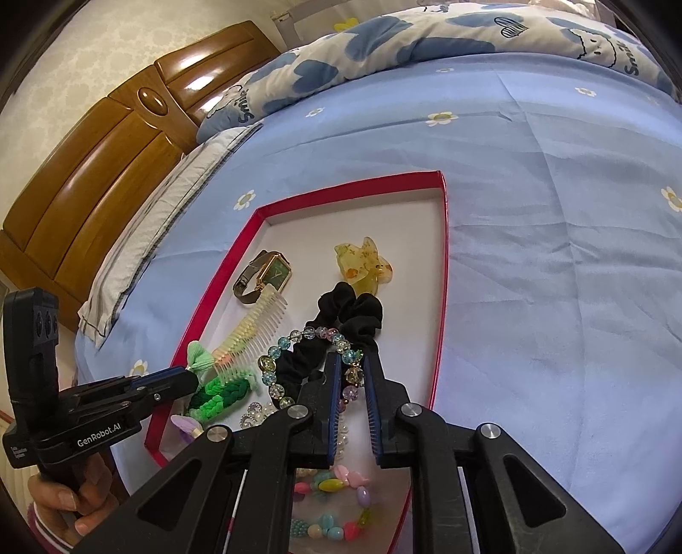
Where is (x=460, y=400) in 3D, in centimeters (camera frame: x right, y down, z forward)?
(6.1, 5.7, 12.2)

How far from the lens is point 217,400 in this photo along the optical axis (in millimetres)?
160

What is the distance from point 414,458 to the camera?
0.064 m

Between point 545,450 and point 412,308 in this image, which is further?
point 412,308

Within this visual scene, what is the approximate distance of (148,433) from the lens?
15.7 cm

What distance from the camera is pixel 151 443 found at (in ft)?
0.515

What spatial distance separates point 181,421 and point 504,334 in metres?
0.223

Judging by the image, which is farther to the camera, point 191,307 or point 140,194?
point 140,194

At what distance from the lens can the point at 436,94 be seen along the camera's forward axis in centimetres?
33.6

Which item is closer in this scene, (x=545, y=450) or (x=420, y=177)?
(x=545, y=450)

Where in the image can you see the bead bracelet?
[299,354]

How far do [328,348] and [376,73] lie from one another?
30.25 inches

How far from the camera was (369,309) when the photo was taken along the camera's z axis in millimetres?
157

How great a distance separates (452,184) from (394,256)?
96 millimetres

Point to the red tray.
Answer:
(443, 273)

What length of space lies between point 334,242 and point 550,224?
18.4cm

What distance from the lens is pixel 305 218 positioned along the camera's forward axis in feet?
0.889

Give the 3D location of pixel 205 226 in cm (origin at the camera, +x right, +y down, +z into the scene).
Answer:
(-24.6, -11.6, 40.0)

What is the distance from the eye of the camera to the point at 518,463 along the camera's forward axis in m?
0.049

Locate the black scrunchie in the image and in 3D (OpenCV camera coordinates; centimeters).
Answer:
[341, 324], at (-0.3, 1.9, 15.9)
